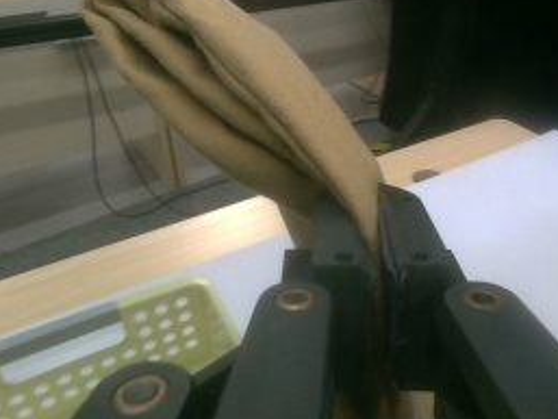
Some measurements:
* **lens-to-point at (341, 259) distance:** 8 centimeters
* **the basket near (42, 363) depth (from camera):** 36 centimeters
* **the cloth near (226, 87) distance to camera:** 11 centimeters
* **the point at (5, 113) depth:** 131 centimeters
